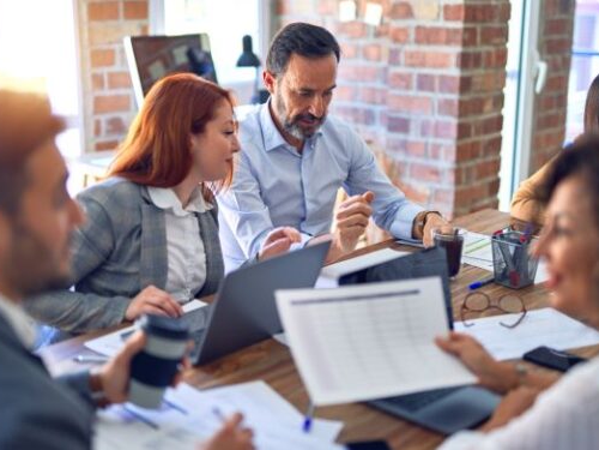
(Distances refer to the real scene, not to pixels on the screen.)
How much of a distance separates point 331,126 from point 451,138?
830 mm

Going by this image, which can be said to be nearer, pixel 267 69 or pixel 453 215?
pixel 267 69

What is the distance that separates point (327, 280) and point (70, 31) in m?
1.67

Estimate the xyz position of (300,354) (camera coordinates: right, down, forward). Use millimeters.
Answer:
(1, 182, 1251)

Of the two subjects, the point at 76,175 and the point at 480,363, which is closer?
the point at 480,363

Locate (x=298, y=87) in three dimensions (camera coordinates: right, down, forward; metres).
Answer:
(0.00, -0.38, 2.48)

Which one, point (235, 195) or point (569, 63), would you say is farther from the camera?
point (569, 63)

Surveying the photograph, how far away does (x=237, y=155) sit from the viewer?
2.48m

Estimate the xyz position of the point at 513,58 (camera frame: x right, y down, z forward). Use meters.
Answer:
(0.95, -0.74, 3.94)

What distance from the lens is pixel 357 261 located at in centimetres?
205

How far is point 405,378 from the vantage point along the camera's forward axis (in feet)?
4.29

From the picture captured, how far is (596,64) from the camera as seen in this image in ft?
15.5

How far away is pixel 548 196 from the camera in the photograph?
122cm

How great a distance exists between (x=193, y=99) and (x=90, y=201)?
1.12ft

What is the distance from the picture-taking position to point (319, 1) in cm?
361

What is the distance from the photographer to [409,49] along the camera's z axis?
3.36 meters

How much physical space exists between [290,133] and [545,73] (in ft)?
5.91

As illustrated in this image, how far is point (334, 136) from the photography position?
8.64 ft

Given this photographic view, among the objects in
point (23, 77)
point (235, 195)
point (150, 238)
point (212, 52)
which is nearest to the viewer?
point (150, 238)

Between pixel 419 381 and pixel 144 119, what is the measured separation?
3.19ft

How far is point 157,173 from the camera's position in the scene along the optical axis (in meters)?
1.96

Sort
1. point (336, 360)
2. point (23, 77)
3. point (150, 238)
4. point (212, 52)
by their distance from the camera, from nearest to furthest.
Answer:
point (336, 360)
point (150, 238)
point (23, 77)
point (212, 52)

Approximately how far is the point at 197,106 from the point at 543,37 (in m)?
2.35
